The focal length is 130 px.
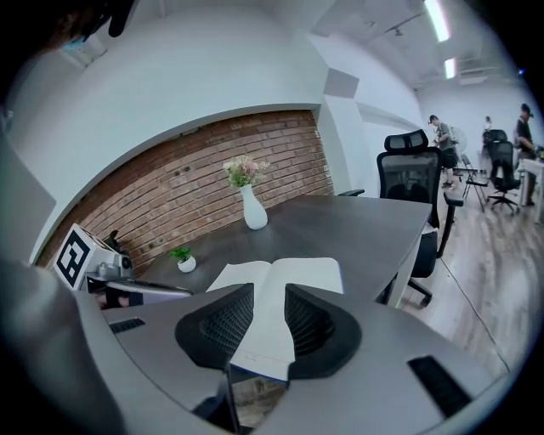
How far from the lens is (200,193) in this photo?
0.766 m

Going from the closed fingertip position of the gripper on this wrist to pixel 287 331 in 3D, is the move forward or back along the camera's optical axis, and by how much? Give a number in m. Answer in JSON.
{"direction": "forward", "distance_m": 0.032}

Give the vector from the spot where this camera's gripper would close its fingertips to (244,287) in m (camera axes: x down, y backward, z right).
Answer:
(0.004, 0.005, -0.015)

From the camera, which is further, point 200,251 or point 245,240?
point 200,251

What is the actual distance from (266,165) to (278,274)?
46.1 centimetres

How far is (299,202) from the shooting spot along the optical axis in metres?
0.804

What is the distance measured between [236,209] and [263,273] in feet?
2.165

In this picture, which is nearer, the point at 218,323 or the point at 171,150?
the point at 218,323

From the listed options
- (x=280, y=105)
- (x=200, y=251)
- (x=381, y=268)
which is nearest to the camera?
(x=381, y=268)

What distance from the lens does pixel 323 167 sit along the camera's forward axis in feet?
3.458

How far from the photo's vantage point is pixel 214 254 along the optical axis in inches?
18.82

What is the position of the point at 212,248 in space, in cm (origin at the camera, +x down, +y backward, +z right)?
(12.5, -54.7, -26.0)

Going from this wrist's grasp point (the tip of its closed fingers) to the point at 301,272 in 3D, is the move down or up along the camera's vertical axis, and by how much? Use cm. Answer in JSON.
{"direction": "down", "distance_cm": 4.8}

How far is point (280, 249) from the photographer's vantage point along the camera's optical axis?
0.368 meters

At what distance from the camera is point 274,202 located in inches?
37.48

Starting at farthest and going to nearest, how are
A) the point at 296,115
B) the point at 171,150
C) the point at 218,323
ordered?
the point at 296,115, the point at 171,150, the point at 218,323

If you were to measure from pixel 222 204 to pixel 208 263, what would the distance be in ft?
1.627

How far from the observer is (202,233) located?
80.9cm

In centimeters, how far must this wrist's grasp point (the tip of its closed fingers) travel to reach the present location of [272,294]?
13.1

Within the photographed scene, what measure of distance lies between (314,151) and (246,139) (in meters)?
0.585

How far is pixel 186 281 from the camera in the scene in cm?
34.5

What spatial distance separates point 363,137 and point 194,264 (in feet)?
5.034

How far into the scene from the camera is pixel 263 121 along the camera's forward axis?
0.817m

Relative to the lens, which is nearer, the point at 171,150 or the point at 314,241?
the point at 314,241

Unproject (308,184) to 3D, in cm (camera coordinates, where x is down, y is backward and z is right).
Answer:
(-30.2, -102.7, 32.0)

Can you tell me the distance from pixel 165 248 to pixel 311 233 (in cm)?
92.6

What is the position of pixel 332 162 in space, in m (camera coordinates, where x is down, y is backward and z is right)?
(-0.510, -1.003, 0.551)
